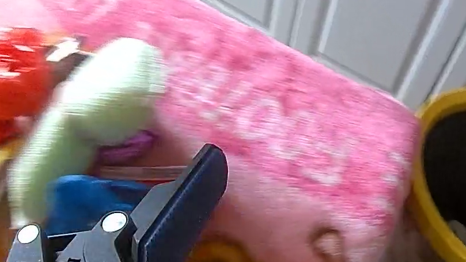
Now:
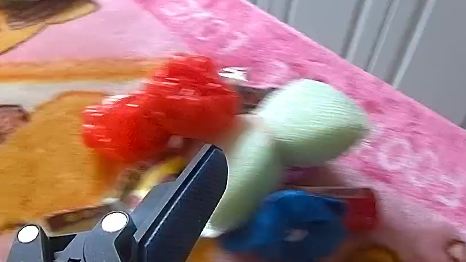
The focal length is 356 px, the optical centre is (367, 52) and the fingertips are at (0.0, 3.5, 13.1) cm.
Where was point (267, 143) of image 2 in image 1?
[60, 119]
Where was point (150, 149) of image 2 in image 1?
out of view
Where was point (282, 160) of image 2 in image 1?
[77, 138]
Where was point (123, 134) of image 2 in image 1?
out of view
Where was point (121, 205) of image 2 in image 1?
out of view
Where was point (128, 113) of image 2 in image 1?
out of view
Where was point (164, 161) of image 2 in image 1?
[1, 147]
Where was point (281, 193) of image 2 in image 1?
[64, 179]
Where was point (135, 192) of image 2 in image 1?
out of view
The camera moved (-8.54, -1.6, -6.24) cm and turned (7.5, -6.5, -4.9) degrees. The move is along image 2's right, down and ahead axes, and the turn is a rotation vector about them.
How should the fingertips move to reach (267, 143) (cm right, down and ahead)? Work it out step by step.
Match in image 1: (60, 119)
Lens distortion: too large to triangulate
Depth ≈ 20.6 cm
Right of the camera ≈ -6.1 cm
Down from the camera ≈ 5.5 cm
Offset = (right, down, depth) - fingertips = (-6.1, 5.5, 20.6) - (0.0, 3.5, 13.1) = (-6.1, 2.0, 7.5) cm
If I closed now, would that point be between the fingertips? no
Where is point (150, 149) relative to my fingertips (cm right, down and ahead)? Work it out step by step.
Match in image 1: out of view, so can't triangulate
Depth ≈ 21.0 cm
Right of the camera ≈ -15.3 cm
Down from the camera ≈ 6.8 cm
Offset = (right, down, depth) - fingertips = (-15.3, 6.8, 21.0) - (0.0, 3.5, 13.1) = (-15.3, 3.3, 7.9) cm
If I closed now, would that point be between the fingertips? no
